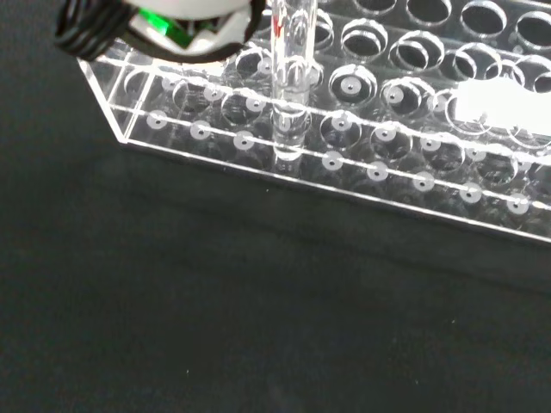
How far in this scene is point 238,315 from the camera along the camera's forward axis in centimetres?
24.7

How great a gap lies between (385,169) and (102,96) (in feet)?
0.44

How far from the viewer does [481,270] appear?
0.26 metres

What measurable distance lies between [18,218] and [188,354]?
0.358ft

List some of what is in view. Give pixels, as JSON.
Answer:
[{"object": "clear glass test tube", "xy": [293, 77]}]

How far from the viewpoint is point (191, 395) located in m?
0.23

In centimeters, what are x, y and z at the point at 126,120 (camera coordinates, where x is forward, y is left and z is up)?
(27.5, 7.9, 4.5)

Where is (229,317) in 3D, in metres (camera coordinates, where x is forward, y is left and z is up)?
(0.246, 0.023, -0.052)

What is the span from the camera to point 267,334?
244 millimetres

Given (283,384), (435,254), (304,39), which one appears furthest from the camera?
(435,254)

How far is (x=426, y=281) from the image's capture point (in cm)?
25.7

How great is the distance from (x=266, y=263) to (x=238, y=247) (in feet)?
0.05

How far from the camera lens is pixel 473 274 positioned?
0.26m

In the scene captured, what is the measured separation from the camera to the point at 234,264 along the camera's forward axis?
0.841 feet

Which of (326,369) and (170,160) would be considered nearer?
(326,369)

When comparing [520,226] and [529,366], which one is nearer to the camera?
[529,366]

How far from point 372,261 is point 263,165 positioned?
0.07 meters

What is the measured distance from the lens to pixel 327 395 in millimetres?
235
